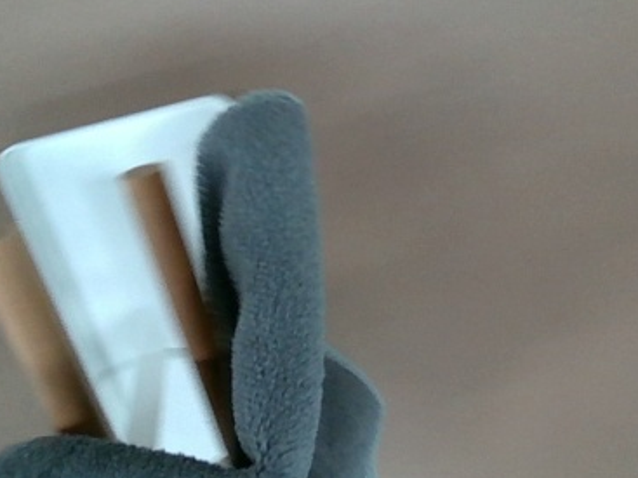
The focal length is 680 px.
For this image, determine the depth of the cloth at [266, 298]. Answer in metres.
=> about 0.160 m
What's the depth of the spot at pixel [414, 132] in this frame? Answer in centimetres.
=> about 32.1 cm
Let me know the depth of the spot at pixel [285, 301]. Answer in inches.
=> about 6.3 in
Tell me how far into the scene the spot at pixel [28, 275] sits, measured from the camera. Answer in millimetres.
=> about 185 mm
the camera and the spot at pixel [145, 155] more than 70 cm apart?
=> no
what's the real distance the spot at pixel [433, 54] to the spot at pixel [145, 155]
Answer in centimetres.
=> about 13.6 cm
